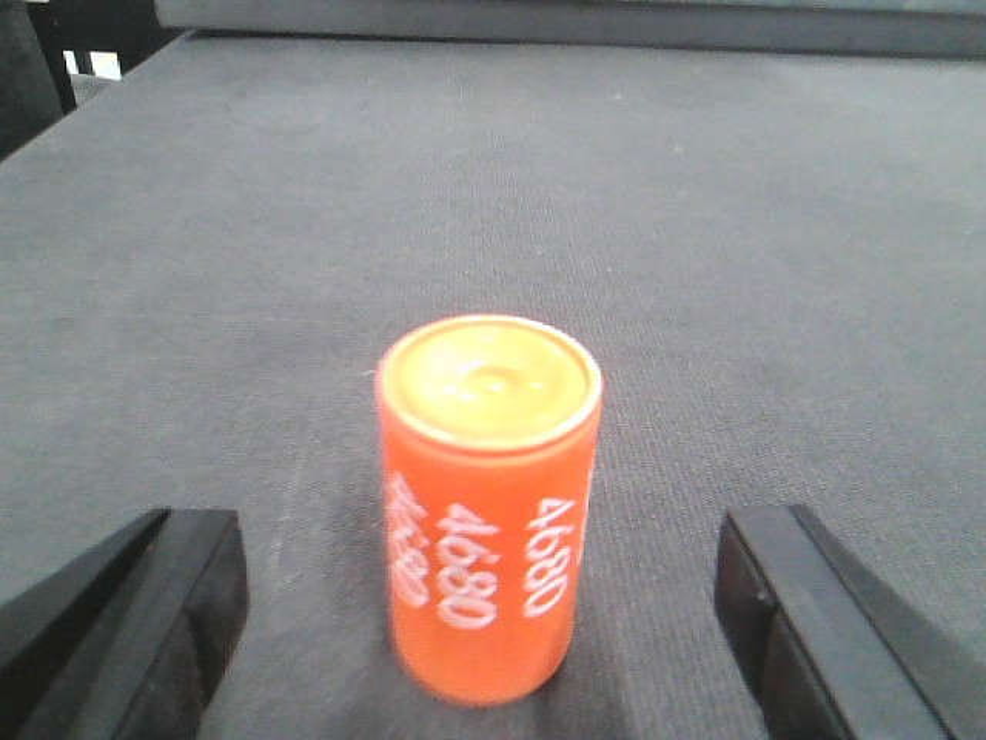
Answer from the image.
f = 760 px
Prompt: How far off is the wide orange cylinder from whoever took this picture in mm? A rough figure will do. Write numbers in words.
Response: one hundred fifty-seven millimetres

Prompt: Verify: width of the wide orange cylinder > 20 millimetres?
Response: yes

Prompt: length the wide orange cylinder please
Use mm. A rough figure will do. Write numbers in words.
Response: eighty-seven millimetres

